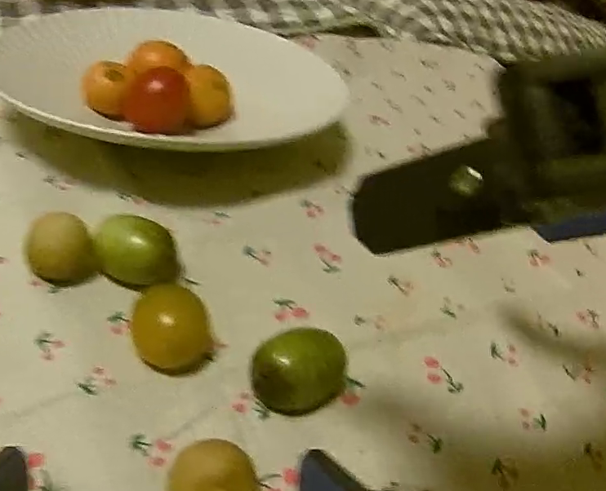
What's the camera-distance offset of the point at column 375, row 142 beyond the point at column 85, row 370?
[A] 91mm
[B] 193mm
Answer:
[B] 193mm
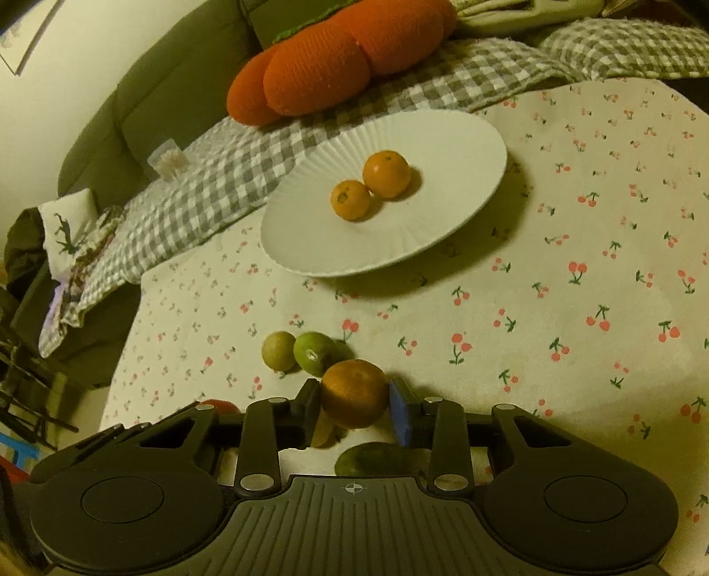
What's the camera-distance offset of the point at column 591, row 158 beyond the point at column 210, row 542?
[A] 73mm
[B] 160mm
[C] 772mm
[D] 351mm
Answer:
[B] 160mm
